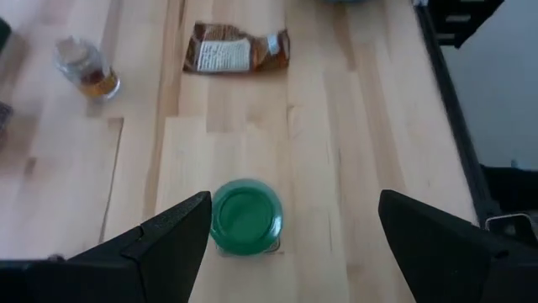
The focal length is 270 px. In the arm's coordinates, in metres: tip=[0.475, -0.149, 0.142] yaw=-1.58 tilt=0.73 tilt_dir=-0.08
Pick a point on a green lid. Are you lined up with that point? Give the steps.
Green lid: pixel (247, 209)
Where the gripper would land, going straight down: (284, 220)
Offset right in the image ≈ -0.021 m
Offset up in the image ≈ 0.007 m
Image right, in the arm's axes = (cos(yaw), sin(yaw)) = (cos(-1.58), sin(-1.58)) = (-0.009, -1.000)
Image up, in the arm's axes = (-sin(yaw), cos(yaw)) = (1.000, -0.009)
Move = offset right · image right + offset up · image up = -0.021 · (-0.009, -1.000) + 0.007 · (1.000, -0.009) = (0.007, 0.021) m
Target = tip + move = (0.475, -0.149) + (0.007, 0.021) = (0.482, -0.128) m
Length of the move = √(0.007² + 0.021²) = 0.022 m
Lined up (within 0.02 m)? 0.022 ≥ 0.02, so no
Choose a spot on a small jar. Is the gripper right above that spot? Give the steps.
Small jar: pixel (81, 62)
Where the gripper would land, going straight down: (284, 220)
Offset right in the image ≈ -0.182 m
Offset up in the image ≈ 0.151 m
Image right, in the arm's axes = (cos(yaw), sin(yaw)) = (cos(-1.58), sin(-1.58)) = (-0.009, -1.000)
Image up, in the arm's axes = (-sin(yaw), cos(yaw)) = (1.000, -0.009)
Move = offset right · image right + offset up · image up = -0.182 · (-0.009, -1.000) + 0.151 · (1.000, -0.009) = (0.153, 0.181) m
Target = tip + move = (0.475, -0.149) + (0.153, 0.181) = (0.628, 0.032) m
Length of the move = √(0.153² + 0.181²) = 0.237 m
Lined up (within 0.02 m)? 0.237 ≥ 0.02, so no
